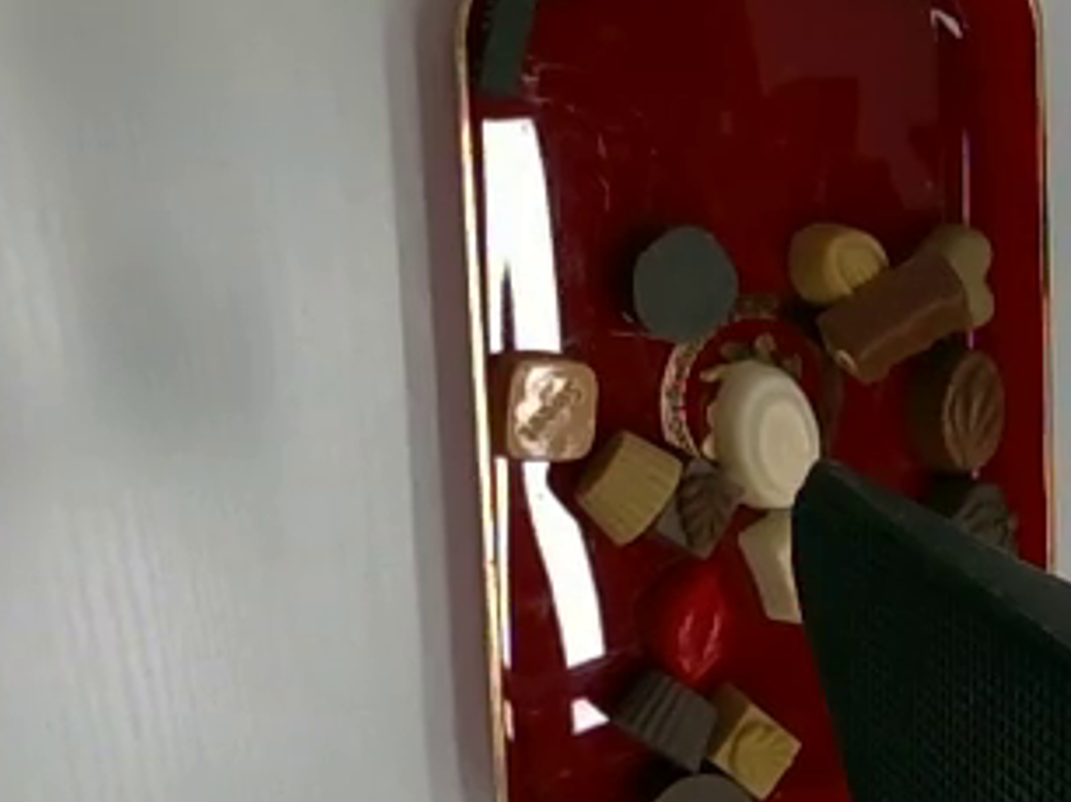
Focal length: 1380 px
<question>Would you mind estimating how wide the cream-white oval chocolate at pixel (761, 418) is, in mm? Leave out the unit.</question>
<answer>29</answer>
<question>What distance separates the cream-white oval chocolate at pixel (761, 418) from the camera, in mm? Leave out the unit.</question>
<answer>349</answer>
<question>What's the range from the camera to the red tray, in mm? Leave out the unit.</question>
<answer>353</answer>
